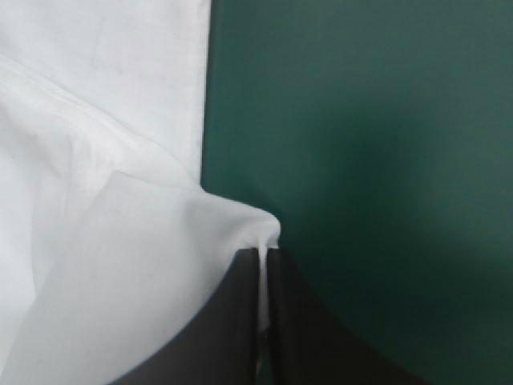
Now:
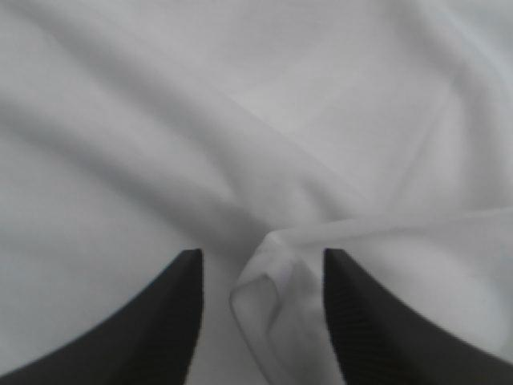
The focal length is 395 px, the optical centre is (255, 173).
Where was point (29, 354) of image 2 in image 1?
out of view
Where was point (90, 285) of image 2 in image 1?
out of view
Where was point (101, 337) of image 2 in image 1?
on the gripper
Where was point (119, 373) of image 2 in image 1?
on the gripper
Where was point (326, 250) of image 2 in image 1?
on the gripper
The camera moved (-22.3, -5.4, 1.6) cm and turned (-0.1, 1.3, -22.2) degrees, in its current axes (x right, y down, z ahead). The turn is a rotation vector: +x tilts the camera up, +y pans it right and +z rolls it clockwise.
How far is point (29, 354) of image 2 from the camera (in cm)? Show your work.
Same point in image 1: out of view, so can't triangulate
Depth ~ 19.6 cm
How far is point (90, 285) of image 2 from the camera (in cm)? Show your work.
Same point in image 1: out of view, so can't triangulate
Depth ~ 18.8 cm
